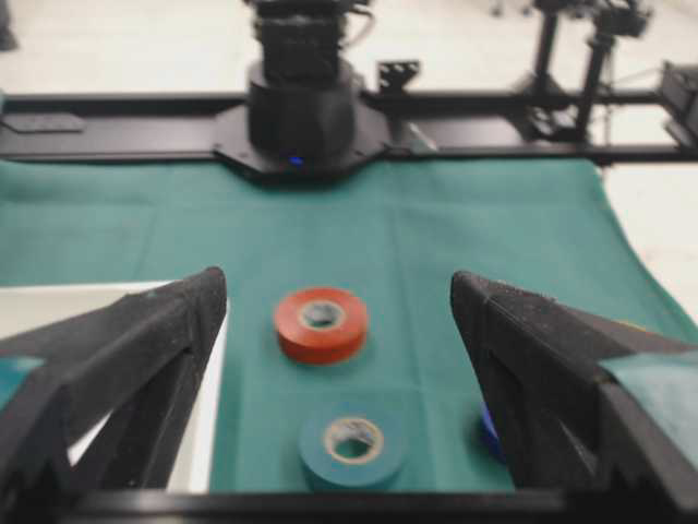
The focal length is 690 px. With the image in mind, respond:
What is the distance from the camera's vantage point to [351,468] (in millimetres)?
446

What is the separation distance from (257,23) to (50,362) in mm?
704

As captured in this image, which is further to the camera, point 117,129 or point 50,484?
point 117,129

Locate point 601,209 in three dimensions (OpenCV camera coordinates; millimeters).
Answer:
(282, -52, 745)

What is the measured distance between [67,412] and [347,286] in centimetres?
53.8

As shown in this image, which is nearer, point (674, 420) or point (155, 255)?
point (674, 420)

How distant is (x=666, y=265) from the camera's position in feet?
2.252

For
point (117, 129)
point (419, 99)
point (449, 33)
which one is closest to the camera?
point (117, 129)

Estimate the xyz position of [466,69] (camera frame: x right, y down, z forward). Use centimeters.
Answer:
(61.9, -91.5, 337.6)

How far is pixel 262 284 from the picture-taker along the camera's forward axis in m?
0.627

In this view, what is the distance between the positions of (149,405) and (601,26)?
32.79 inches

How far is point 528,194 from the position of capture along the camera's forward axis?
0.766 m

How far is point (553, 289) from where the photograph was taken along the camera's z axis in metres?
0.628

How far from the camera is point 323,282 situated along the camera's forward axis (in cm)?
63.2

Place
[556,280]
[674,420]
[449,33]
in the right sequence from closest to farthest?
[674,420], [556,280], [449,33]

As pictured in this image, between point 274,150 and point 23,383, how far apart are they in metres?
0.712

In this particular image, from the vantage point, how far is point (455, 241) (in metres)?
0.688

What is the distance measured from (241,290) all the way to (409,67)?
0.509 metres

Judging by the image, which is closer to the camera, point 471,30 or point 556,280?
point 556,280

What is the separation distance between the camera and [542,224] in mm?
718

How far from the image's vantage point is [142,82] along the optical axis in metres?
3.198

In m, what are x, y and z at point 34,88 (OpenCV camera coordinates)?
(-1.374, -0.758, 3.113)

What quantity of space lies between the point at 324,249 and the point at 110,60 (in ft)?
10.208
